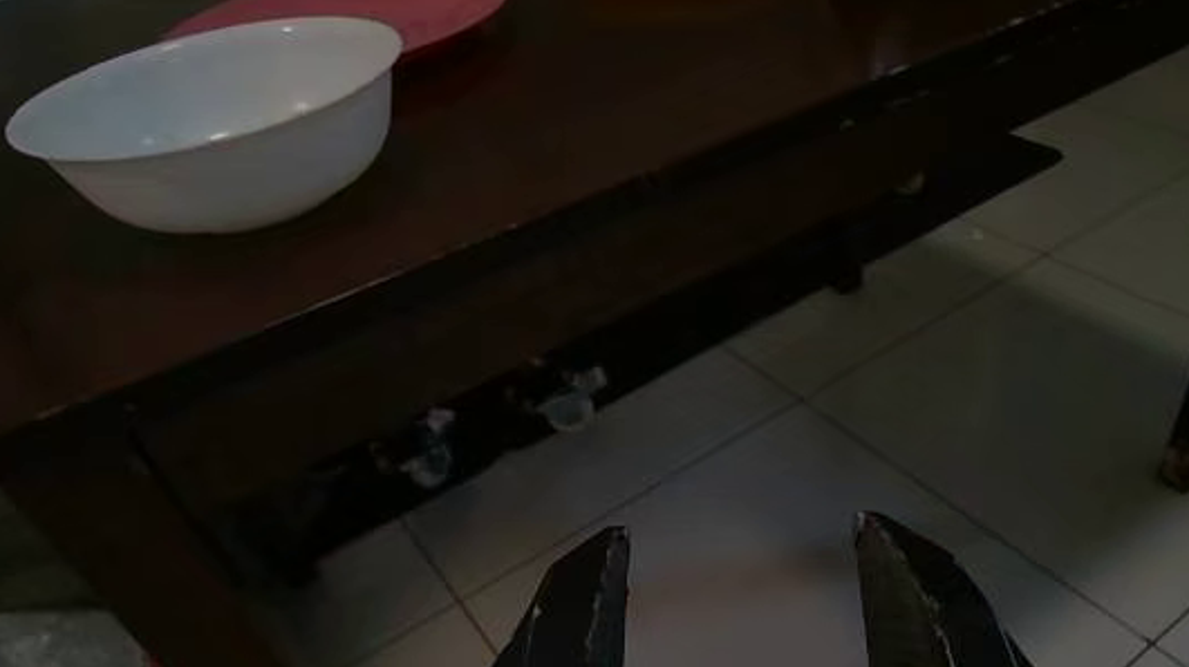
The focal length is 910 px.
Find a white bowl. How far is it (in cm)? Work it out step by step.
Pixel: (220, 164)
Opposite edges: (56, 171), (391, 91)
Size in pixels = √((391 - 56)² + (171 - 91)²) = 344 px
True size ≈ 12.0 cm
Depth = focal length × true size / size in pixels = 910 × 12.0 / 344 = 31.7 cm
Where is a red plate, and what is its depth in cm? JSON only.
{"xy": [428, 1], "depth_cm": 54.6}
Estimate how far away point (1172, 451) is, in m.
1.036
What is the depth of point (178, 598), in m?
0.346
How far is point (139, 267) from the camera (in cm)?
34.1
